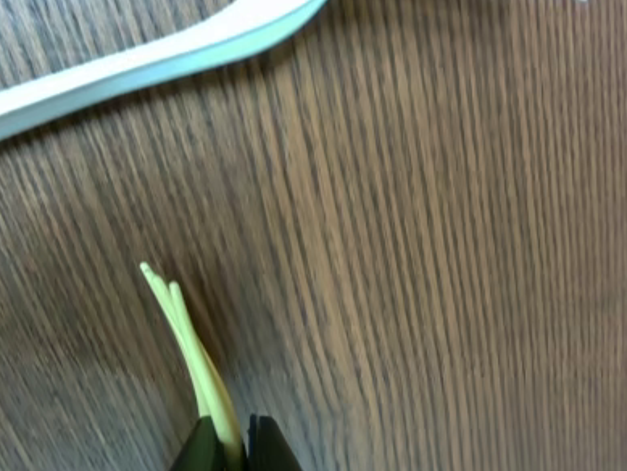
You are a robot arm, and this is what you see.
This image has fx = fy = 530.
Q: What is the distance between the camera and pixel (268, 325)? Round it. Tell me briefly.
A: 4 in, roughly.
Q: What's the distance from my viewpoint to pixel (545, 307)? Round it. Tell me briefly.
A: Pixel (545, 307) sits about 6 in away.
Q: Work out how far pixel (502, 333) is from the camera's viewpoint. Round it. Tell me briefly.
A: Approximately 5 in.
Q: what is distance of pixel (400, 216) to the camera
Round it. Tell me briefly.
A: The camera is 5 in from pixel (400, 216).
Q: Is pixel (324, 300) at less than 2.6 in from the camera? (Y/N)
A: N
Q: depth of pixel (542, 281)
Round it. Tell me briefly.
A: I'd estimate 5 in.
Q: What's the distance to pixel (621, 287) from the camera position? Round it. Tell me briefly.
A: Close to 6 in.
